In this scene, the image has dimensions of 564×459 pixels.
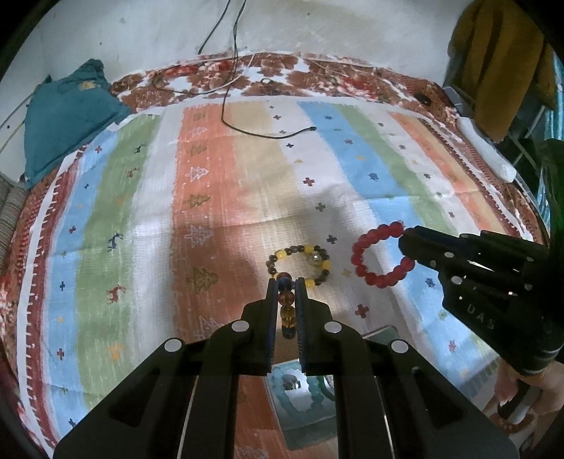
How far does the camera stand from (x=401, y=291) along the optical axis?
10.84 inches

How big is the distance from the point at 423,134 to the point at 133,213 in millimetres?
842

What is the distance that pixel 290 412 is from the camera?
0.594 ft

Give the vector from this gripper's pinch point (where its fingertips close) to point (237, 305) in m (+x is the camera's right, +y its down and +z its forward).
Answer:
(-0.057, 0.051, 0.112)

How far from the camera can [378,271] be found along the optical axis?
0.290 m

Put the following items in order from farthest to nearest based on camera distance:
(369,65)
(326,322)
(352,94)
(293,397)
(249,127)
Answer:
1. (369,65)
2. (352,94)
3. (249,127)
4. (293,397)
5. (326,322)

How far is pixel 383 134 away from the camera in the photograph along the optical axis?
0.521 metres

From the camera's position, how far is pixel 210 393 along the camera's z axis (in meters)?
0.044

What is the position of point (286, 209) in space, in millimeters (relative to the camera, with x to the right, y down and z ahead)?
(1, -37, 331)

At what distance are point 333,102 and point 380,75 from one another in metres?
0.462

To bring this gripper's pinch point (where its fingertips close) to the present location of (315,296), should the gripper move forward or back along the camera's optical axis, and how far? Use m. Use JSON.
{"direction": "forward", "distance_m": 0.135}

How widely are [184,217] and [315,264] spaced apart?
7.92 inches

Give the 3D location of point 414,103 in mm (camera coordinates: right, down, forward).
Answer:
(567, -570, 709)

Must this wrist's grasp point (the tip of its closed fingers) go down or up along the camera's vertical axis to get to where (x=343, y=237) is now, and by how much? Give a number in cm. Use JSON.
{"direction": "up", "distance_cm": 2.8}

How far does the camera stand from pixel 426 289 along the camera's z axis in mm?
281

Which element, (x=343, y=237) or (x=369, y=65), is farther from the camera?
(x=369, y=65)

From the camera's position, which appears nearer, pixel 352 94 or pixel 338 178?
pixel 338 178

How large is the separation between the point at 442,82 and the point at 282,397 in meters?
1.571

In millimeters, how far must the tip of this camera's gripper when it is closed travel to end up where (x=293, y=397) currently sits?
161

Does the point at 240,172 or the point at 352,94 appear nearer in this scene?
the point at 240,172

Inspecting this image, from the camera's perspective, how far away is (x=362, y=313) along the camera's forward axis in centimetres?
25.8

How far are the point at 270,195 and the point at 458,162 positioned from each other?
673 mm

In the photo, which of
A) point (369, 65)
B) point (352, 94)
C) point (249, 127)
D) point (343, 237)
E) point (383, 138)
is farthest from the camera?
point (369, 65)

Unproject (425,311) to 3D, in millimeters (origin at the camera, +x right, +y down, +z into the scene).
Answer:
(208, 117, 259)

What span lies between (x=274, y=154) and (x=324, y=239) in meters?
0.199

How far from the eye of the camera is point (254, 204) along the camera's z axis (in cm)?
32.9

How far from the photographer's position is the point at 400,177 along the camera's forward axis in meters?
0.417
